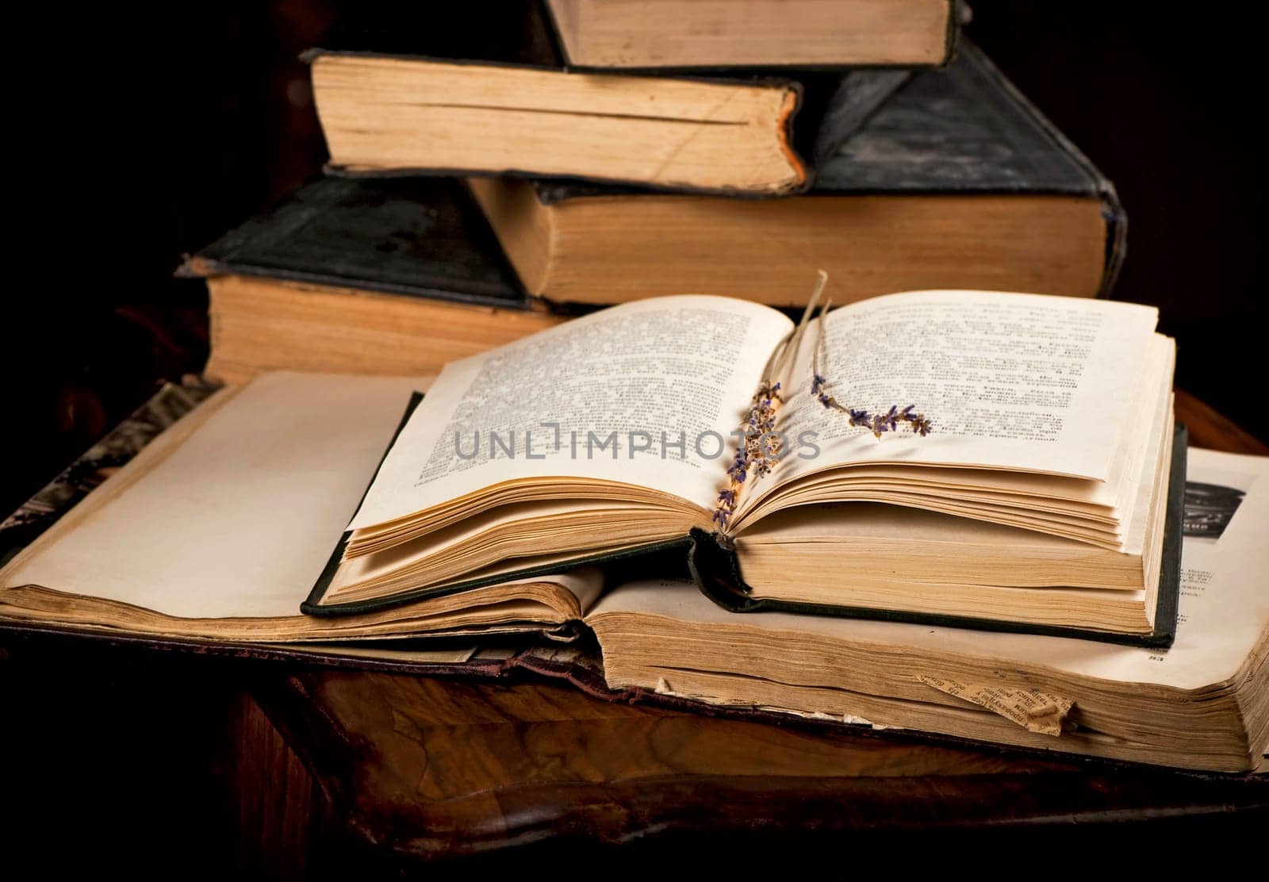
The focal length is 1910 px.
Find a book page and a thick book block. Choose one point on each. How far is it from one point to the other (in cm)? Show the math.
Book page: pixel (587, 406), depth ≈ 61.0 cm
Thick book block: pixel (856, 209), depth ≈ 75.1 cm
Difference across the image ≈ 13.0 cm
Depth difference = 75.1 − 61.0 = 14.1 cm
Total distance = √(difference across the image² + depth difference²) = √(13.0² + 14.1²) = 19.2 cm
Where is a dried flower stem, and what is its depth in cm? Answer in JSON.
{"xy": [769, 401], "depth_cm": 60.9}
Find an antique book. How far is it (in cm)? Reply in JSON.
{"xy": [780, 456], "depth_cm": 58.2}
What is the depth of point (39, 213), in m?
0.893
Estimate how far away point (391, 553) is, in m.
0.605
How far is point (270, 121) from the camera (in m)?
1.022
